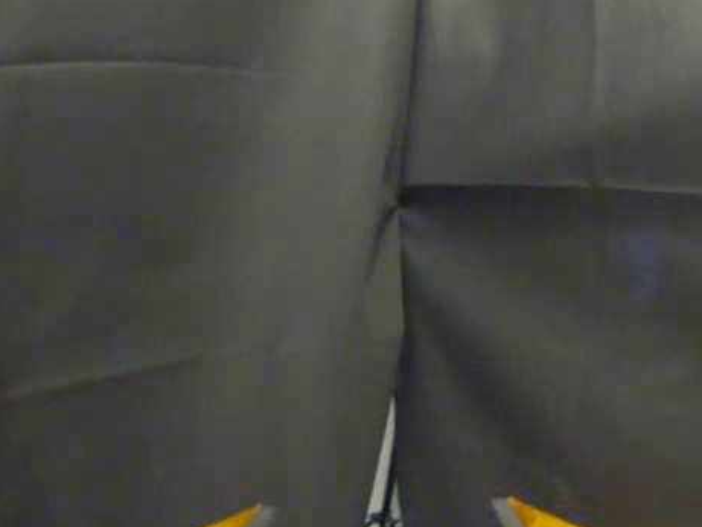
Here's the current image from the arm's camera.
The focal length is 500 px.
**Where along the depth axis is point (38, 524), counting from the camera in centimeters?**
The depth of point (38, 524) is 45.2 cm.

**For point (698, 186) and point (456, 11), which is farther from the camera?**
In this photo, of point (698, 186) and point (456, 11), the more distant one is point (456, 11).

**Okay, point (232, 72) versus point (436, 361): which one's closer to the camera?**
Between point (436, 361) and point (232, 72), the nearer to the camera turns out to be point (232, 72).

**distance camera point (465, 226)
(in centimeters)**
Point (465, 226) sits 62.1 cm from the camera.

